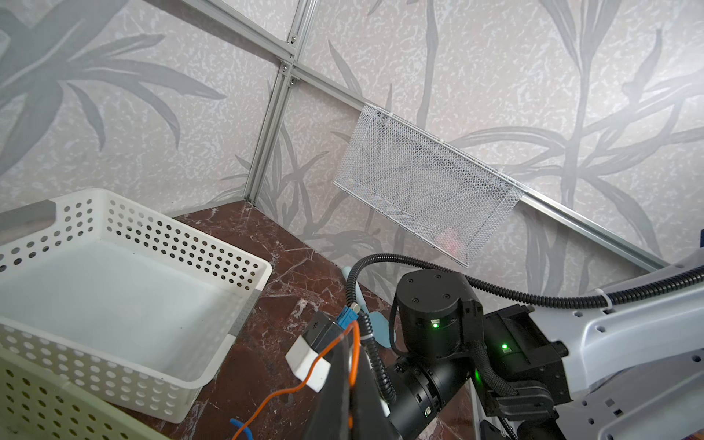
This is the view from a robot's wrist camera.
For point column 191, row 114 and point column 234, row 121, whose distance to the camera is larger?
That's point column 234, row 121.
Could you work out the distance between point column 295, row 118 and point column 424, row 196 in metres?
Straight line: 0.404 metres.
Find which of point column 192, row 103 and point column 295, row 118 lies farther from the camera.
Point column 295, row 118 is further.
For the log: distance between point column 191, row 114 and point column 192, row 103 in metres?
About 0.021 metres.
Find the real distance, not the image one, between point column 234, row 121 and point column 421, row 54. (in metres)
The distance is about 0.464 metres.
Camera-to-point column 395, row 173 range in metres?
Around 0.596 metres.
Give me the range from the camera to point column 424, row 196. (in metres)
Estimated at 0.583 metres.
